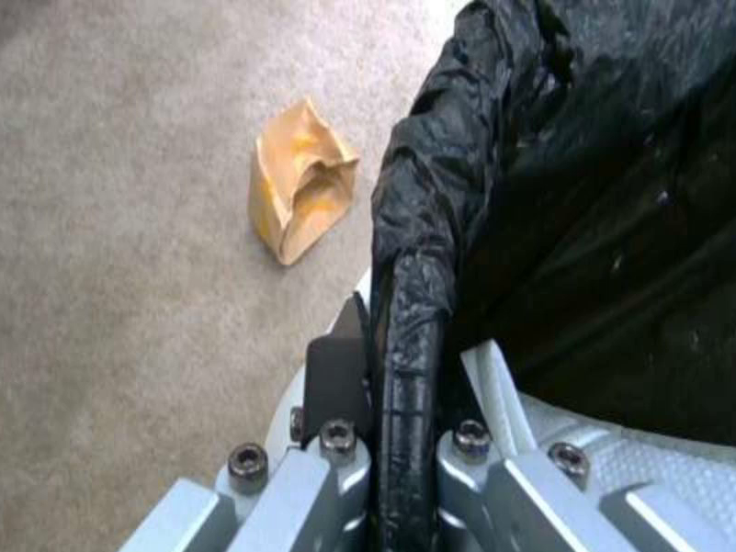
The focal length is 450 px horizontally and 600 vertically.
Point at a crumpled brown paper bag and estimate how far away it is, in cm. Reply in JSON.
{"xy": [301, 180], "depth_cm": 59.0}
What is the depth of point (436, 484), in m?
0.10
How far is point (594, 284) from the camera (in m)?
0.19
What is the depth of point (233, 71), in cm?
70.4
